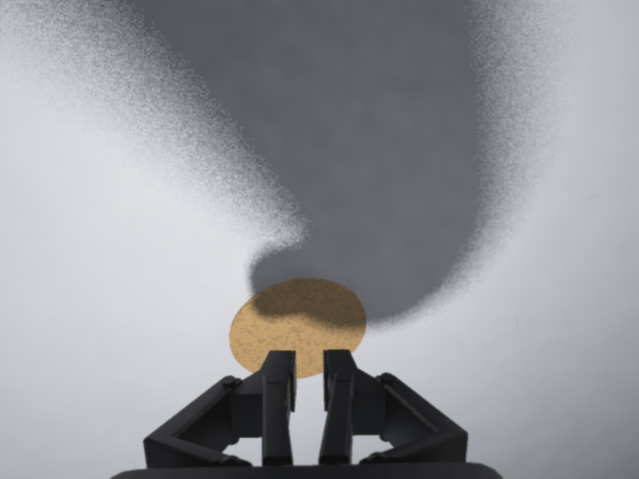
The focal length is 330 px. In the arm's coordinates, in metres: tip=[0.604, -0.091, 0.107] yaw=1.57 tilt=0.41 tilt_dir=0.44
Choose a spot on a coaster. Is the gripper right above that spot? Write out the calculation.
Coaster: at (298, 323)
Where the gripper would land: (286, 256)
Error right in the image ≈ 0.004 m
Error up in the image ≈ -0.056 m
Image right, in the arm's axes = (cos(yaw), sin(yaw)) = (cos(1.57), sin(1.57)) = (0.001, 1.000)
Image up, in the arm's axes = (-sin(yaw), cos(yaw)) = (-1.000, 0.001)
Move = error right × image right + error up × image up = 0.004 × (0.001, 1.000) + (-0.056) × (-1.000, 0.001) = (0.056, 0.004) m
Target = tip + move = (0.604, -0.091) + (0.056, 0.004) = (0.660, -0.087) m
Distance to move = √(0.056² + 0.004²) = 0.056 m
Lined up (within 0.02 m)? 0.056 ≥ 0.02, so no
